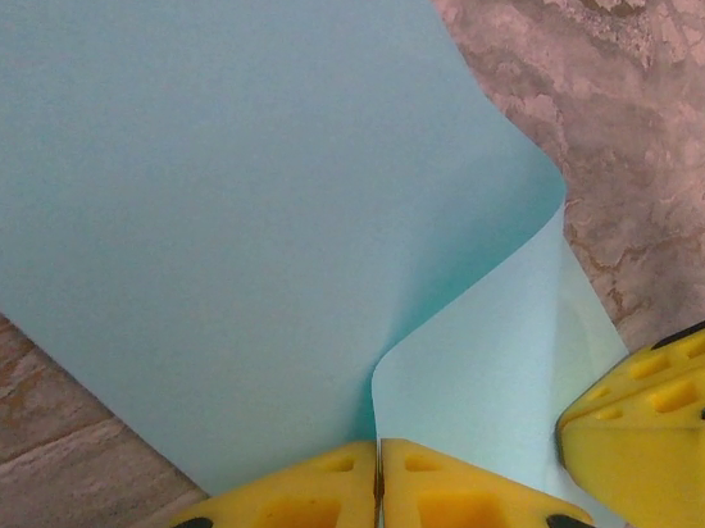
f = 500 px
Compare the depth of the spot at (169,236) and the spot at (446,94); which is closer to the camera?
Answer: The spot at (169,236)
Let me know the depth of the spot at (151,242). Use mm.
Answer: 78 mm
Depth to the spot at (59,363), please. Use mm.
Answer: 71 mm
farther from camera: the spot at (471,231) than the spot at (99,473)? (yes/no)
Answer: Yes
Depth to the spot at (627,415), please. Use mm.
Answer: 109 mm
